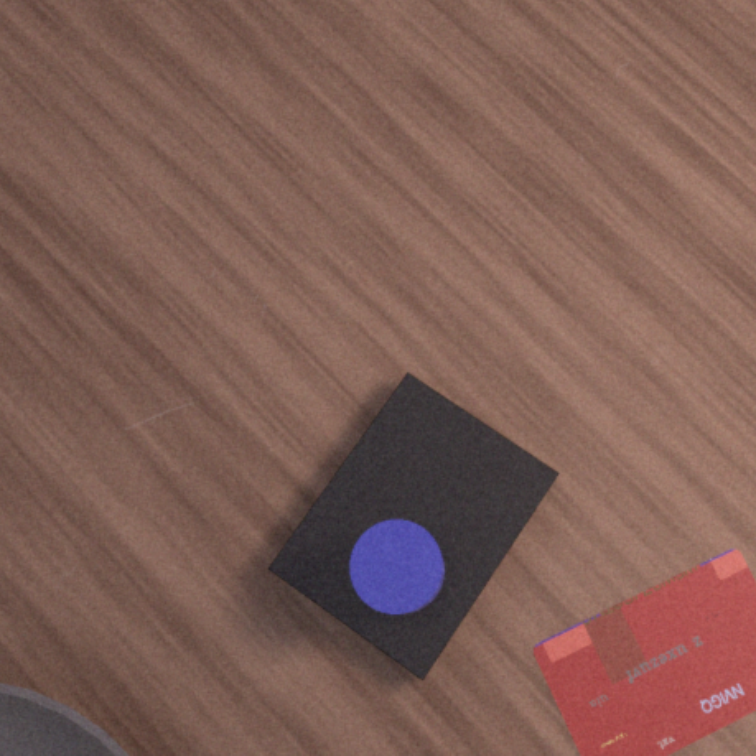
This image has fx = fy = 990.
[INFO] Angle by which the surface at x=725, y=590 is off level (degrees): 0°
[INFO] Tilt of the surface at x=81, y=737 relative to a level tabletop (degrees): 53°
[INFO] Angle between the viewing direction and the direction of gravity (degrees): 14°
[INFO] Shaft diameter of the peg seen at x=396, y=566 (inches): 1 inch
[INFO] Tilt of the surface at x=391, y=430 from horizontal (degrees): 0°
